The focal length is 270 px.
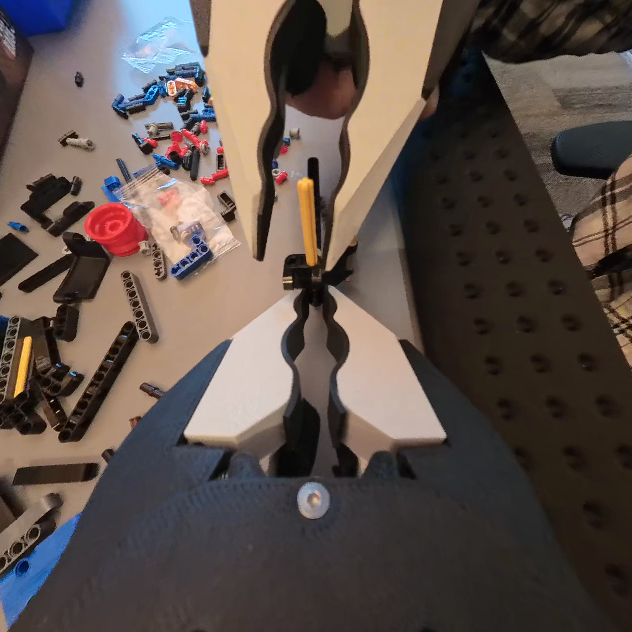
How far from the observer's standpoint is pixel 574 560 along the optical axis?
108 mm

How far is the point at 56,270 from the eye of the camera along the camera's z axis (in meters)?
0.185

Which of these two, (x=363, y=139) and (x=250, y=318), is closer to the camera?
(x=363, y=139)

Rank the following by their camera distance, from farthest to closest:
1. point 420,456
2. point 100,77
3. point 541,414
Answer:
point 100,77 → point 541,414 → point 420,456

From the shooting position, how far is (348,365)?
84 millimetres

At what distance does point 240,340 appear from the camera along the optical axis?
94 mm

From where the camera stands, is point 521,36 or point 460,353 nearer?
point 460,353

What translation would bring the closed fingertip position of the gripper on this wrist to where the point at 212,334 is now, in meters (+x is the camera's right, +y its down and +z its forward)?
(-0.066, 0.028, 0.017)

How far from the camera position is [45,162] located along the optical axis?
0.228 meters

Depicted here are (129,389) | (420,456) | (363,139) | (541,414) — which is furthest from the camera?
(129,389)

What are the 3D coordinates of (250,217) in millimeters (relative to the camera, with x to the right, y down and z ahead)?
(-24, -36, 98)

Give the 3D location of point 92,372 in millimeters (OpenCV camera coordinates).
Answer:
(-137, 34, 162)

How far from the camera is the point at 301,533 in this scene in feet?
0.148

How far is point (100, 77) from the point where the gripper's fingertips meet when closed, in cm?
33.7

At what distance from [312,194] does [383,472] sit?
0.080m

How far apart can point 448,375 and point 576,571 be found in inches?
3.40

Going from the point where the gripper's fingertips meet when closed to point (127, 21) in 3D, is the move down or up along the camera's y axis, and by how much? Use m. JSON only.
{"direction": "up", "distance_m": 0.325}

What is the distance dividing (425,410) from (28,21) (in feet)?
1.759

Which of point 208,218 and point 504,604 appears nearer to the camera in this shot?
point 504,604

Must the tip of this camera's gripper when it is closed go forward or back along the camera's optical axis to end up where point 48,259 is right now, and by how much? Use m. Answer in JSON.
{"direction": "forward", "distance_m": 0.041}

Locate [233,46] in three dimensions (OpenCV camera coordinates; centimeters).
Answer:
(-2.6, -8.4, 8.3)

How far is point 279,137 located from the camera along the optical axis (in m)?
0.102

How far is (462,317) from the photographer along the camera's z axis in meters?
0.148

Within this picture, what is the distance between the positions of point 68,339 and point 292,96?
0.631 ft

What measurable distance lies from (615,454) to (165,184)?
30.7cm

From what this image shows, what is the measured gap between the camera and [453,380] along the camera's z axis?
0.140 m

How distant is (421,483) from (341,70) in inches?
6.32
